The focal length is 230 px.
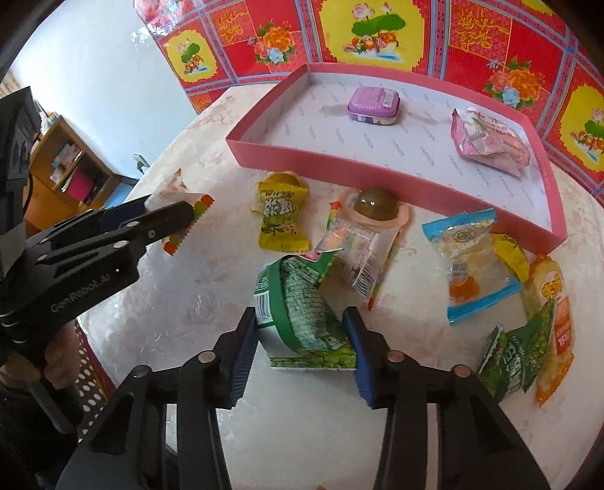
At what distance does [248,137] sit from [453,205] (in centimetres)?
17.8

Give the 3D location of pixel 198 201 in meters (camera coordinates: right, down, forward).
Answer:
(-0.070, -0.034, 0.142)

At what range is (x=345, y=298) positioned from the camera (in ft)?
0.430

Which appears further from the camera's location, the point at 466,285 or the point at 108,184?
the point at 108,184

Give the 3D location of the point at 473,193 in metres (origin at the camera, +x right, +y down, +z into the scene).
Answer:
(0.133, -0.046, 0.141)

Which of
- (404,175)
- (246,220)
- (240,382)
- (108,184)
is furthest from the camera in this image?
(108,184)

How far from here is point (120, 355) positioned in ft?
0.462

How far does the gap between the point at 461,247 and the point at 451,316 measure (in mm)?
40

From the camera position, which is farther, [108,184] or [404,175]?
[108,184]

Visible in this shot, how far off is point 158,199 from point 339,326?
146 mm

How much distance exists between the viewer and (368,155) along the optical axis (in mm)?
173

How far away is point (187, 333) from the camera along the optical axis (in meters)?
0.140

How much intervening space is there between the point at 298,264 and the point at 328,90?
0.237m

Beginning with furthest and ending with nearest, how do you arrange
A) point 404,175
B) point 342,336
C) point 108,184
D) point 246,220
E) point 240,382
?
point 108,184 → point 246,220 → point 404,175 → point 342,336 → point 240,382

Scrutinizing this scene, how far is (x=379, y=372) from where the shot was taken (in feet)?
0.229

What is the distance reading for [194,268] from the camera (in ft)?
0.526

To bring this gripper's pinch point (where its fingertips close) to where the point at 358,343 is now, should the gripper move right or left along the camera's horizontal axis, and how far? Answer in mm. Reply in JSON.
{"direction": "right", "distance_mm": 21}

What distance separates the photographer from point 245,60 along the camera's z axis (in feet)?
0.803

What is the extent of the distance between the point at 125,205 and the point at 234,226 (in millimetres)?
92

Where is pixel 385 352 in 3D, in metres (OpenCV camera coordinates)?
(0.032, 0.038, 0.078)

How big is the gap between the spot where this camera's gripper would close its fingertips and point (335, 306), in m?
0.018

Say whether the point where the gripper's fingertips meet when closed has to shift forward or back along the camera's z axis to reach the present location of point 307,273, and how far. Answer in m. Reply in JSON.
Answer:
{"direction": "back", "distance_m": 0.024}

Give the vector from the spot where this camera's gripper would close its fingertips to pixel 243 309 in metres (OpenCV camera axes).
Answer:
(-0.039, 0.000, 0.011)

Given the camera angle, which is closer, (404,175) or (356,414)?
(356,414)

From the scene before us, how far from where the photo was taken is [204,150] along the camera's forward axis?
223 mm

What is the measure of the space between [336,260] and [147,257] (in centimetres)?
16.8

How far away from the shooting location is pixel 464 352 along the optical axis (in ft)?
0.335
